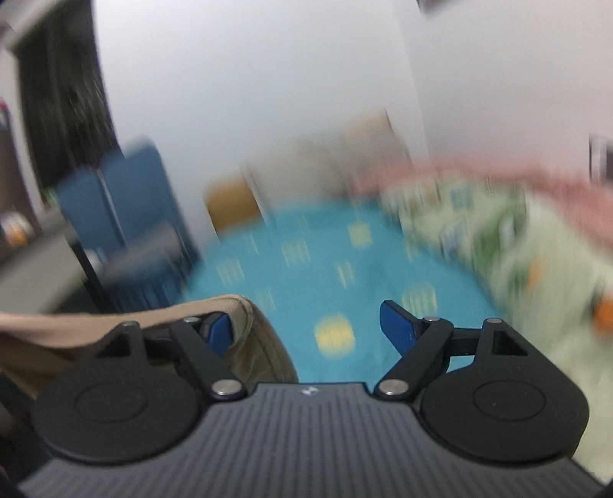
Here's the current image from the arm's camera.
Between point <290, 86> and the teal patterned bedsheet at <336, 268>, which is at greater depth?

point <290, 86>

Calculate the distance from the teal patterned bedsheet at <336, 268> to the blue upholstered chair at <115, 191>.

I get 49 in.

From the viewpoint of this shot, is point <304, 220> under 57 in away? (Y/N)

Y

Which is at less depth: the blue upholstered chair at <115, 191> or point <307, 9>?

Point <307, 9> is closer to the camera.

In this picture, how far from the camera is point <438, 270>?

I'd say 23 in.

